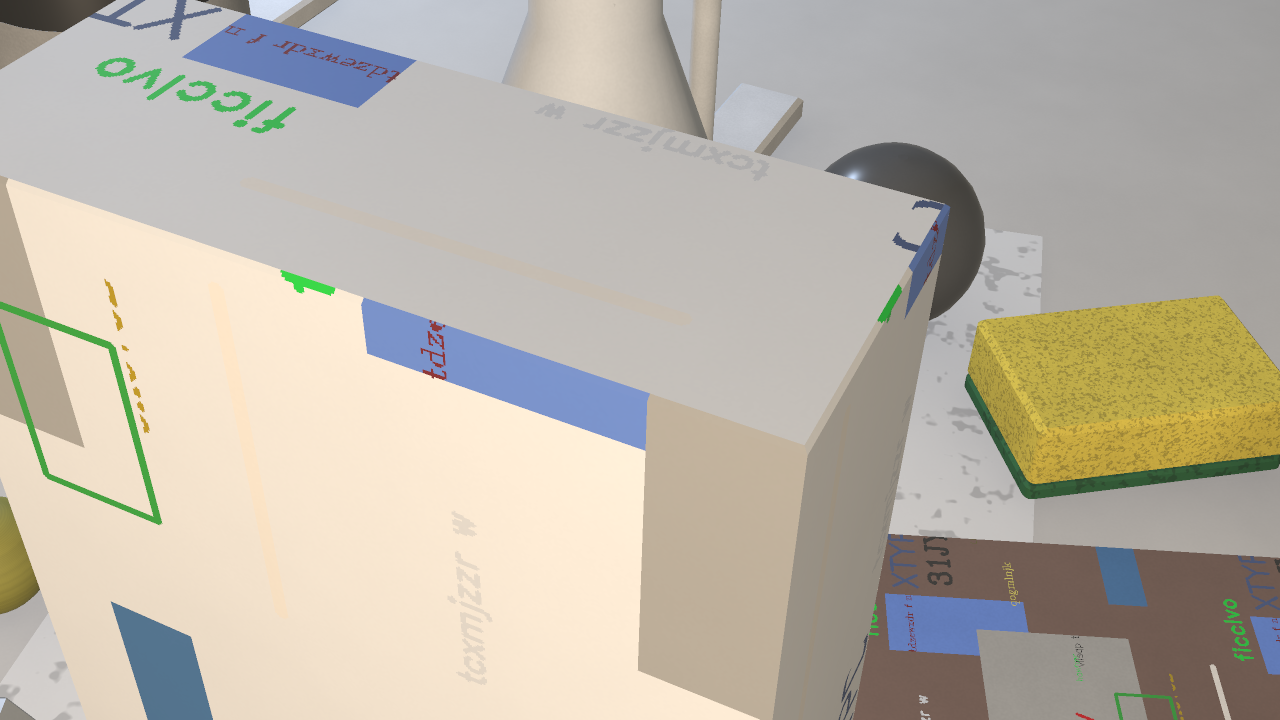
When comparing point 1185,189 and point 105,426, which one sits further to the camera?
point 1185,189

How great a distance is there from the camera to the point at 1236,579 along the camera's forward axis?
41.4 cm

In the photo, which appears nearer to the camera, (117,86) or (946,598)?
(117,86)

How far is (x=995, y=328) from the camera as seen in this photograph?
19.67 inches

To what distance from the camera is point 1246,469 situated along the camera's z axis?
1.609 feet

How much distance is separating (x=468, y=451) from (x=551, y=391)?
22 mm

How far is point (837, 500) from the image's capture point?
21.8 cm

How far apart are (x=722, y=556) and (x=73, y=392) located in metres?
0.122

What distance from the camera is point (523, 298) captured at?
210 mm

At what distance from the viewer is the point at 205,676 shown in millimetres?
298

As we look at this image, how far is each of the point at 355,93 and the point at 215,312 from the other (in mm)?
49

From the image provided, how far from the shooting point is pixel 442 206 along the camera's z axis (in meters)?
0.227

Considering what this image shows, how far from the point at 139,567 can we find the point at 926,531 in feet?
0.863

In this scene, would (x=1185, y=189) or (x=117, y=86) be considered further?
(x=1185, y=189)

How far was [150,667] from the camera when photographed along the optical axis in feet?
1.005

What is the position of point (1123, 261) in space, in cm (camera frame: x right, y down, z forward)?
(19.0, -3.9, 58.5)

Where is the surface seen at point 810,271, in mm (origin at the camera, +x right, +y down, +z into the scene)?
(25, -13, 216)

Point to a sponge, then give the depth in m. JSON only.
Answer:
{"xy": [1125, 396], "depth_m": 0.475}
